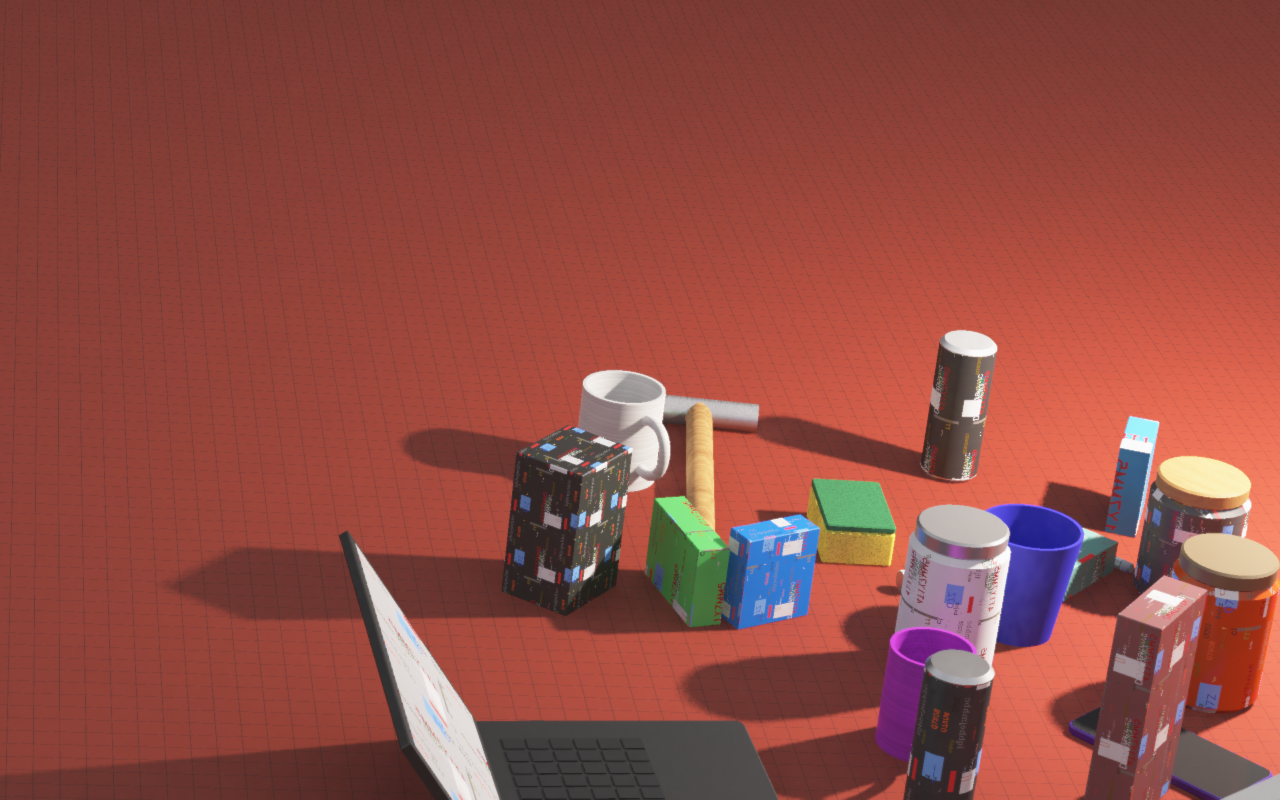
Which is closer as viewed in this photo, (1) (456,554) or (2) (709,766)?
(2) (709,766)

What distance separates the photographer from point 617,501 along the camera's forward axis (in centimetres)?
314.6

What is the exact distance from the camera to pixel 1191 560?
10.060 ft

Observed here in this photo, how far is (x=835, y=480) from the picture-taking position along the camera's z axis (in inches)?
131.82

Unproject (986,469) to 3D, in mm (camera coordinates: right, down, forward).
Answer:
(324, 65, 3502)

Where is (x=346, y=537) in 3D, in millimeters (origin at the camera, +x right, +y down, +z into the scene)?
(-221, 104, 2824)

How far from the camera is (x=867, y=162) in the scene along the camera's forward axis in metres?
4.244

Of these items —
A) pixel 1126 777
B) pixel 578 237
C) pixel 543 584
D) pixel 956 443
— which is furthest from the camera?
pixel 578 237

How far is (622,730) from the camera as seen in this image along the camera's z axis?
9.632ft

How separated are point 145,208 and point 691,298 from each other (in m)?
0.574

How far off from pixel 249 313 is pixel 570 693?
2.573 feet

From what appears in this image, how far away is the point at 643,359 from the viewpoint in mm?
3651

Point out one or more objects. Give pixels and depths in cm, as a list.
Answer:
- mug (628, 420): 333.8 cm
- jar (1229, 618): 305.8 cm

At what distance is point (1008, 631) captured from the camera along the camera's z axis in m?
3.167

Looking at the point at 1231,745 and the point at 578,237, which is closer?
the point at 1231,745

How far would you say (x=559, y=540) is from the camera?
3.110 m

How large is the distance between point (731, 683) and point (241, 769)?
437 mm

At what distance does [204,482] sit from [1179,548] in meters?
0.852
